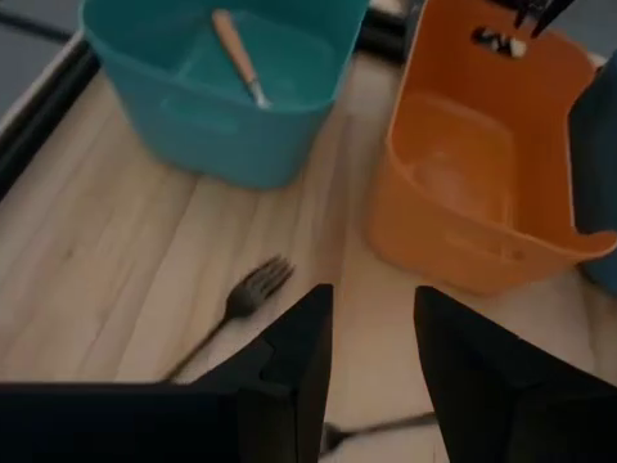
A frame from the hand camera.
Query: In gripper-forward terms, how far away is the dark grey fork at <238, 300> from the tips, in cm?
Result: It's 18.2cm.
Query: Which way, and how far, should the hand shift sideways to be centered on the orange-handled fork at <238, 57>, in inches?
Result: 4.9in to the left or so.
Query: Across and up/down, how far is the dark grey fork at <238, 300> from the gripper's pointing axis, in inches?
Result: The sideways and vertical offset from the gripper's axis to the dark grey fork at <238, 300> is 3.5in to the left and 3.9in down.
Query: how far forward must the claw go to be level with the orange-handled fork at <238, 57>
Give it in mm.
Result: 388mm forward.
